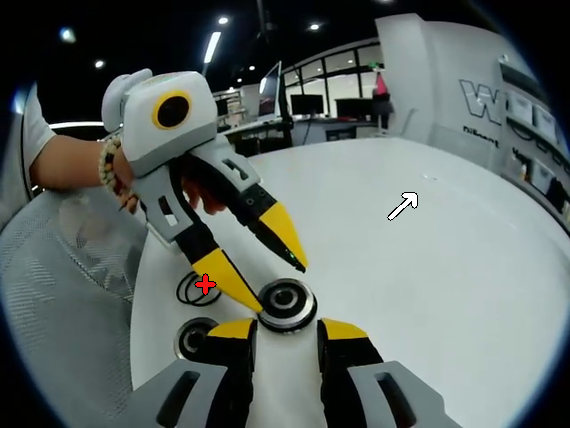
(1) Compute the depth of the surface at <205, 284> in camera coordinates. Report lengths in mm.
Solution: 167
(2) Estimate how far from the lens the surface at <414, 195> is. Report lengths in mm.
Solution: 275
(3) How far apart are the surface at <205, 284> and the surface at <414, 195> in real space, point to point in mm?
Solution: 343
